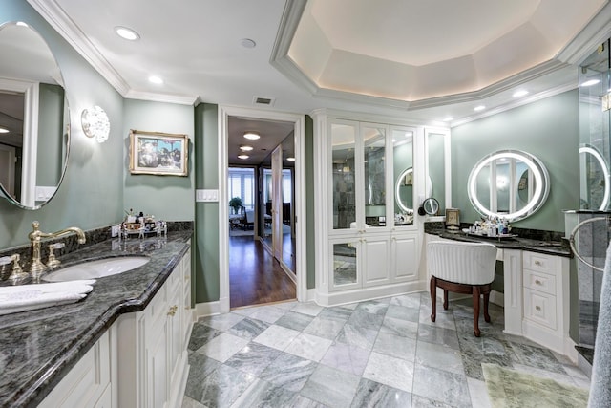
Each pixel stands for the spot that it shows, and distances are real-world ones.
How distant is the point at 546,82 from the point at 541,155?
700 millimetres

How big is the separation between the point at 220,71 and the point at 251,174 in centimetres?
943

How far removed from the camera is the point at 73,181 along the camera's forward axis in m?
1.67

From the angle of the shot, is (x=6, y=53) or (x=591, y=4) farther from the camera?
(x=591, y=4)

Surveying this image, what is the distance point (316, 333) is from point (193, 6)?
2.59 metres

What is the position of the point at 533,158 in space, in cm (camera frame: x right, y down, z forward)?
(238, -48, 259)

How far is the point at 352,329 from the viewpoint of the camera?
238 centimetres

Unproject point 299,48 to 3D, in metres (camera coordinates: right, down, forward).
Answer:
(-0.05, -1.30, 2.06)

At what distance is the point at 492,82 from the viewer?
2.56 metres

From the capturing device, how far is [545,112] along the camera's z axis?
8.22 feet

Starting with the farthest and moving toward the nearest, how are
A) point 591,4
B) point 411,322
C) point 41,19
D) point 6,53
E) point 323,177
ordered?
1. point 323,177
2. point 411,322
3. point 591,4
4. point 41,19
5. point 6,53

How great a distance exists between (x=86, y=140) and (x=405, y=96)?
306 centimetres

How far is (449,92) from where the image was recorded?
2.79m

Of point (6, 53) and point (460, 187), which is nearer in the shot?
point (6, 53)

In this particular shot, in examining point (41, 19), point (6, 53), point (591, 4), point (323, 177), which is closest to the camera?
point (6, 53)

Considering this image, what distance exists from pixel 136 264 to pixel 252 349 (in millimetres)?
1165

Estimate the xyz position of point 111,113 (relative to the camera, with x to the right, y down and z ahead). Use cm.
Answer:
(-169, -79, 215)

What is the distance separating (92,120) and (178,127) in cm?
77

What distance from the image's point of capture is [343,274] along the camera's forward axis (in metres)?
3.02

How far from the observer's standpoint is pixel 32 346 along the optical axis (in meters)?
0.58

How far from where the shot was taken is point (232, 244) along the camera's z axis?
22.9 ft

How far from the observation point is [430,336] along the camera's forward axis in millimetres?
2217
